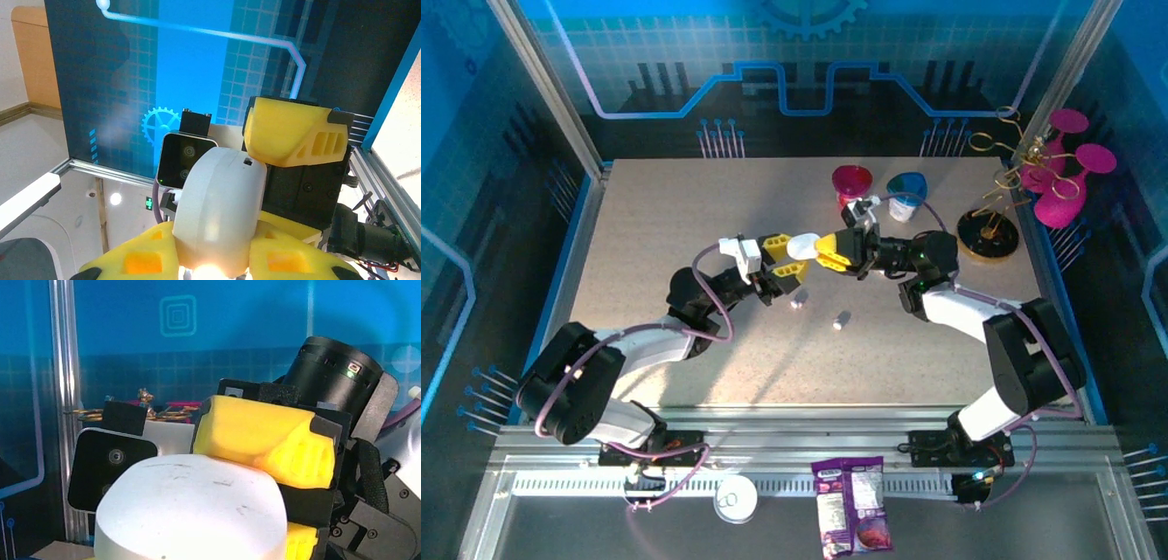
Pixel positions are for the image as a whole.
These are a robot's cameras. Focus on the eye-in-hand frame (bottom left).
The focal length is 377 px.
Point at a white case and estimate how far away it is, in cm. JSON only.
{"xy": [186, 541], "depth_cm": 6.3}
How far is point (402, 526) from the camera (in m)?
0.23
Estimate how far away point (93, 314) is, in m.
0.79
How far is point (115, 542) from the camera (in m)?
0.06
